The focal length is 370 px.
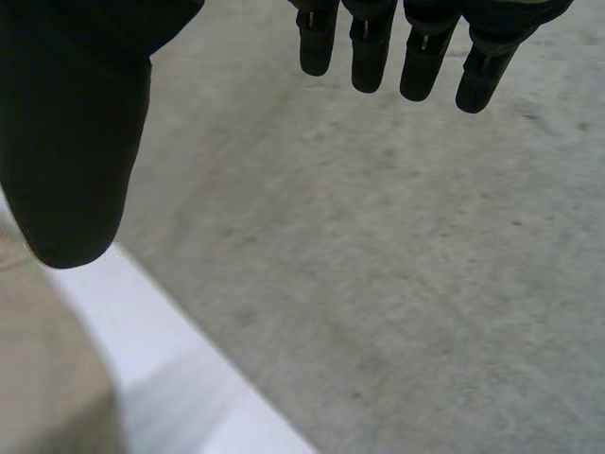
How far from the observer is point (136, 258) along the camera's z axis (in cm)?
62.2

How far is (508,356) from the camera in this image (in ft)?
1.681

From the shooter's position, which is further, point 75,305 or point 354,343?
point 354,343

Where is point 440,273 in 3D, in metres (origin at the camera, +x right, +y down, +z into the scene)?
(0.200, 0.071, 0.529)

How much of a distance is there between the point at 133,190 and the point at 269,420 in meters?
0.423

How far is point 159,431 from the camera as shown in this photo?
1.259 feet

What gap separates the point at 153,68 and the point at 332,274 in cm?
44.4

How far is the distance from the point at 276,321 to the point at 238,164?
0.824 ft

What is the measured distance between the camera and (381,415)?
54.7 centimetres

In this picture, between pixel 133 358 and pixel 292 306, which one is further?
pixel 292 306

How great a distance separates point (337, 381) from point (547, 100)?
495mm

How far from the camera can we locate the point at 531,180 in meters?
0.505

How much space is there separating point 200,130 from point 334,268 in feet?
0.993

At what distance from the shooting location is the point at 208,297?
59.7 centimetres

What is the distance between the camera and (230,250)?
23.20 inches

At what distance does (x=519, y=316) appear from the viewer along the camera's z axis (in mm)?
509

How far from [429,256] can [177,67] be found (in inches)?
19.44

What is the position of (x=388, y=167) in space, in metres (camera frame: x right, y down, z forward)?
(0.129, -0.081, 0.541)

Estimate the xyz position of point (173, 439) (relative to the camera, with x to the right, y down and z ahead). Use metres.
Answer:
(-0.133, 0.227, 0.389)

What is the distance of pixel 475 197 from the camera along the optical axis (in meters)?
0.519

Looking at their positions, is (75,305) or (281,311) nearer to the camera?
(75,305)
